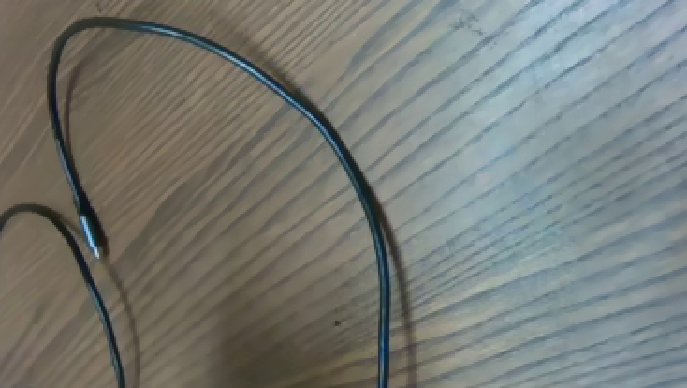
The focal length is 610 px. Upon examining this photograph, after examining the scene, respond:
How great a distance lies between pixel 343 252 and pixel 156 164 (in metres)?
0.13

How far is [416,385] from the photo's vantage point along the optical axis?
293 mm

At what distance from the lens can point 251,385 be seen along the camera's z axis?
34.5cm

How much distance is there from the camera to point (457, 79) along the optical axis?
0.845 ft

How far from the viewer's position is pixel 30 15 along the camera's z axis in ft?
1.24

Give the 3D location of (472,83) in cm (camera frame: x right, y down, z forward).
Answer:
(5.4, -4.6, 25.5)

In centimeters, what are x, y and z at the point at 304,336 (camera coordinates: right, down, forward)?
(-2.1, 7.6, 32.0)

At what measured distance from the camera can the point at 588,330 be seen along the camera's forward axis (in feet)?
0.82

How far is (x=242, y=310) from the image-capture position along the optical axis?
338 millimetres

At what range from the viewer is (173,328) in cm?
36.7

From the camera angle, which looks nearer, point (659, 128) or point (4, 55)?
point (659, 128)

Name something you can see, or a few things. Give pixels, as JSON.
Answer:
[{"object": "curved cable", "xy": [382, 287]}]

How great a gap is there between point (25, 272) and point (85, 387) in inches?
3.66

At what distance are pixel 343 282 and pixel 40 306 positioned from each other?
255 millimetres

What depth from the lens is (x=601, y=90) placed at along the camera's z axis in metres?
0.23

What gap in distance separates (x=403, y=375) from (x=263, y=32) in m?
0.18

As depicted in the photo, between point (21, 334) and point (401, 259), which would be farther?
point (21, 334)

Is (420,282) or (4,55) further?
(4,55)
